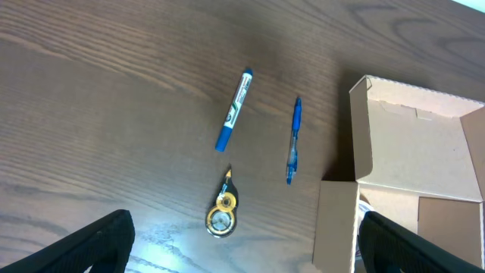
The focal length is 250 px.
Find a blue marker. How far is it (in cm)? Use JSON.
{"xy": [235, 109], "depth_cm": 38.5}
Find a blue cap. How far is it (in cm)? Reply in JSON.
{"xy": [226, 131], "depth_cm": 38.0}
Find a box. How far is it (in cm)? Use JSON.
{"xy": [418, 125], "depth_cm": 34.6}
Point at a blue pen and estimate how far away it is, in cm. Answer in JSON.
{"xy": [292, 166], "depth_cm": 39.7}
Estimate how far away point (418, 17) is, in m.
0.486
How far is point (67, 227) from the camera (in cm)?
33.6
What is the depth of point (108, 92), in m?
0.369
